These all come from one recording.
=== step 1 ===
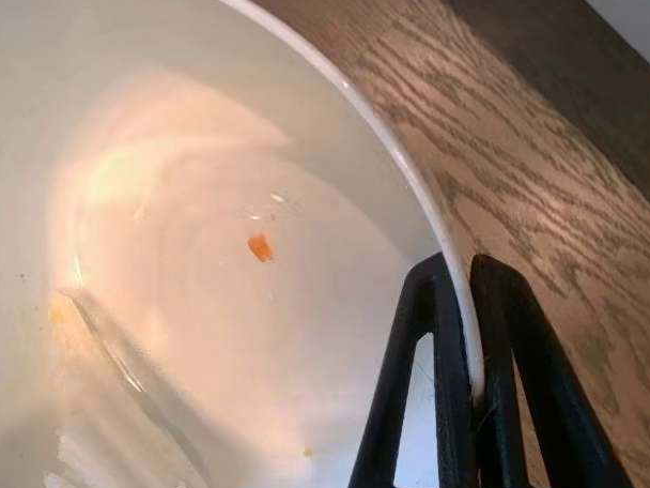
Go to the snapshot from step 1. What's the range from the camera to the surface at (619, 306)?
60.3 centimeters
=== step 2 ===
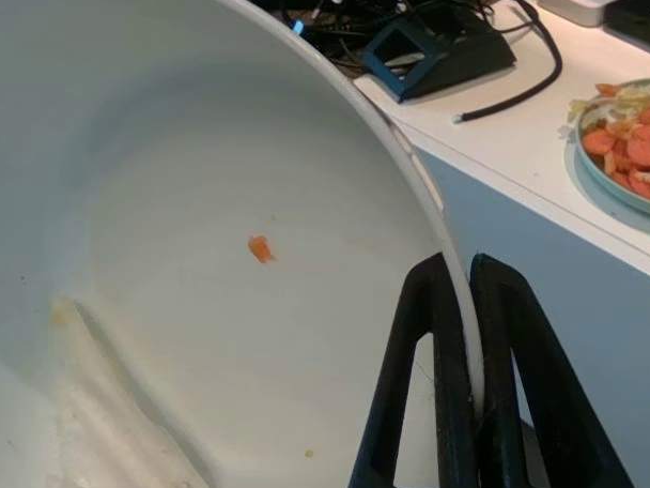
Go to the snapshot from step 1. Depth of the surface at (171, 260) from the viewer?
18.1 centimeters
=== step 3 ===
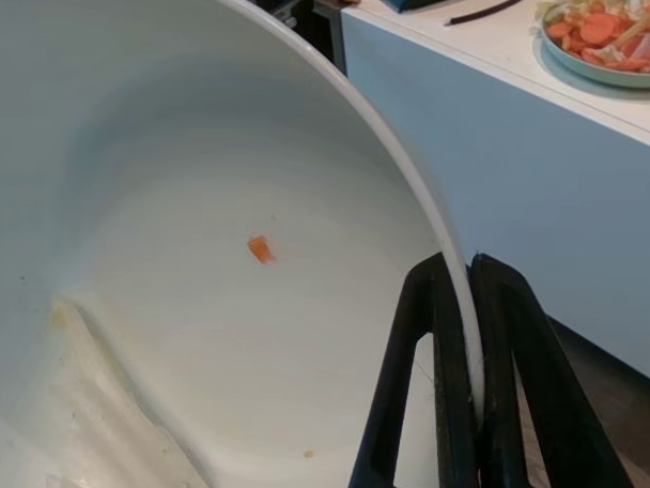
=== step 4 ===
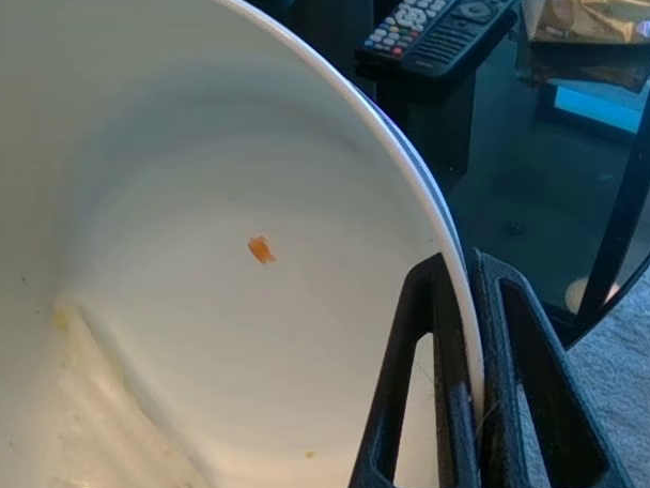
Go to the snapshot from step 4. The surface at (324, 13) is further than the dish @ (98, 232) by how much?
55.7 centimeters
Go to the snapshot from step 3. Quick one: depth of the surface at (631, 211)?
67.2 centimeters
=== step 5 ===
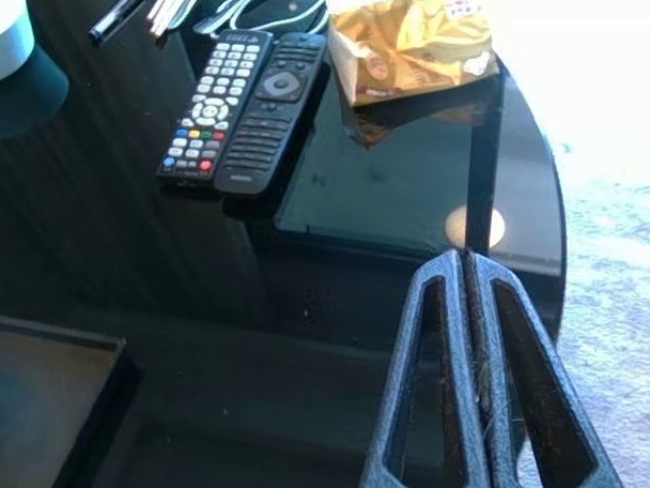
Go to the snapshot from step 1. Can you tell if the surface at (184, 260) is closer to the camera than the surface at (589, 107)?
yes
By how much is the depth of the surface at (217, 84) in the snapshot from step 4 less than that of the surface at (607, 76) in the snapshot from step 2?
52.4 centimeters
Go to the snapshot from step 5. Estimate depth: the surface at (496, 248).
49.6 centimeters
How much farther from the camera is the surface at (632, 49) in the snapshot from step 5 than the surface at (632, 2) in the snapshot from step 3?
57.8 centimeters
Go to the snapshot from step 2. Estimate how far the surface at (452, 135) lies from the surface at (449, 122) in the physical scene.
2.0 centimeters
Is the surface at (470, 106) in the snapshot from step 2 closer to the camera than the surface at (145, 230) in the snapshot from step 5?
no
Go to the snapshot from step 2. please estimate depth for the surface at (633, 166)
53.9 centimeters
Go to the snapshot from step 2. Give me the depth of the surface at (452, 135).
63.8 centimeters
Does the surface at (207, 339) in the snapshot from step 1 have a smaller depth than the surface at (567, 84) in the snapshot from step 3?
yes
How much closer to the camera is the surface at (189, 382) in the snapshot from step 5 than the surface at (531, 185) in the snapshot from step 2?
11.5 centimeters
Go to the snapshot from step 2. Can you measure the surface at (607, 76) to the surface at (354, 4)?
28.4 centimeters
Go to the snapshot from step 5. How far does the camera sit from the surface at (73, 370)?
47.5 centimeters
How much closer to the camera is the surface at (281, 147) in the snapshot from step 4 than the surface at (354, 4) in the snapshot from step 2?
62.0 centimeters
